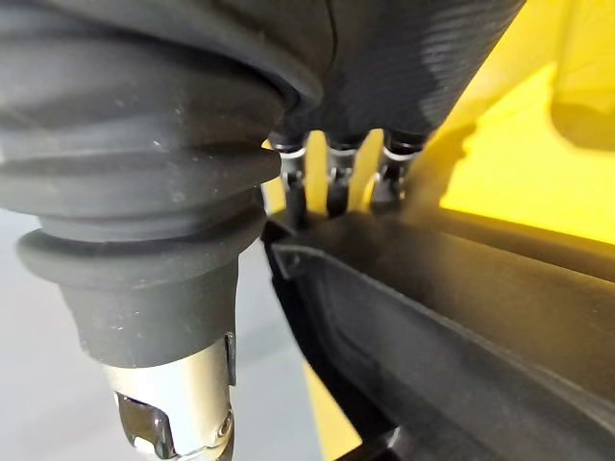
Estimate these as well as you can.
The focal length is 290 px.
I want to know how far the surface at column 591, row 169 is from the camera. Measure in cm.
11.9 centimeters

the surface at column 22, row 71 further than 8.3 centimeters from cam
no

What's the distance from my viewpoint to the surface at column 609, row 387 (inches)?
2.3 inches

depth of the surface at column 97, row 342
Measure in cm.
6.3 centimeters

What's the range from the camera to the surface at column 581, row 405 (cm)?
6.1 centimeters

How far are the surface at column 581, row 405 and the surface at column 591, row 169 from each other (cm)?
10.6 centimeters

